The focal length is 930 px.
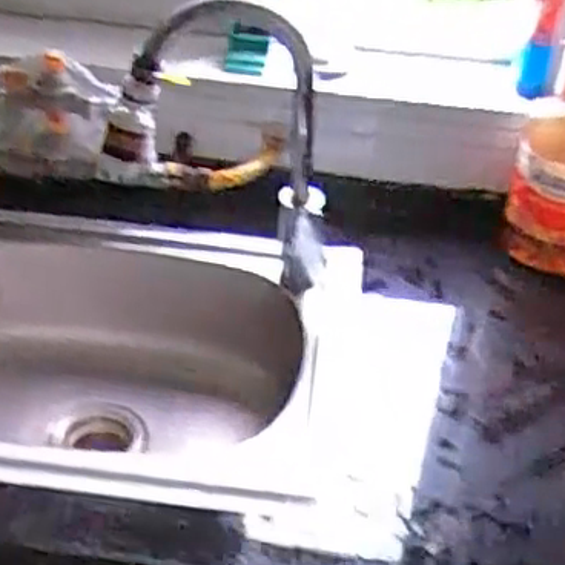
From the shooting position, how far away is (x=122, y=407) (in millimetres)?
1067

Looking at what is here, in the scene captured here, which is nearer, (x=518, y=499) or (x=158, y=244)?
(x=518, y=499)

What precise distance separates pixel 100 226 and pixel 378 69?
0.372 metres

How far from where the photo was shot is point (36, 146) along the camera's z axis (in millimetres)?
1025

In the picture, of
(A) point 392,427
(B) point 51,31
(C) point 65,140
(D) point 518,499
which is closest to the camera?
(D) point 518,499

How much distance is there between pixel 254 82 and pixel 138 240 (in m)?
0.223

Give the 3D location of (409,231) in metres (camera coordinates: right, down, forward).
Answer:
(0.152, -0.062, 1.123)

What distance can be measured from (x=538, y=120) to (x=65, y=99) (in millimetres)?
513

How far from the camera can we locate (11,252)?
1070 mm

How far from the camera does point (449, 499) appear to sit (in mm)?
801

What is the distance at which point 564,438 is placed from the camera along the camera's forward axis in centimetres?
84.6

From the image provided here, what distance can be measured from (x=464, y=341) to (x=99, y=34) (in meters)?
0.576

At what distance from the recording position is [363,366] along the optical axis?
1144mm

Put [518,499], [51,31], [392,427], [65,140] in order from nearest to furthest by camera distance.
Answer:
1. [518,499]
2. [65,140]
3. [51,31]
4. [392,427]

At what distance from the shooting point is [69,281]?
1.077m

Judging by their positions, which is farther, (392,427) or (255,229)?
(392,427)

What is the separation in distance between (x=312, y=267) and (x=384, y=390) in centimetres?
30.4

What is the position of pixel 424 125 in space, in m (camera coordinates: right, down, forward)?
(0.163, -0.181, 1.082)

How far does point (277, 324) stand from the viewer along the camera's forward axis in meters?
1.050

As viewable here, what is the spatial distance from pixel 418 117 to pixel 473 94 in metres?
0.069

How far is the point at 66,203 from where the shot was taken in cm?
106.3

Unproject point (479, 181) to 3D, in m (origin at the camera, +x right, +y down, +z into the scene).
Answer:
(0.232, -0.118, 1.106)

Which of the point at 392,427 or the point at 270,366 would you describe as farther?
the point at 392,427
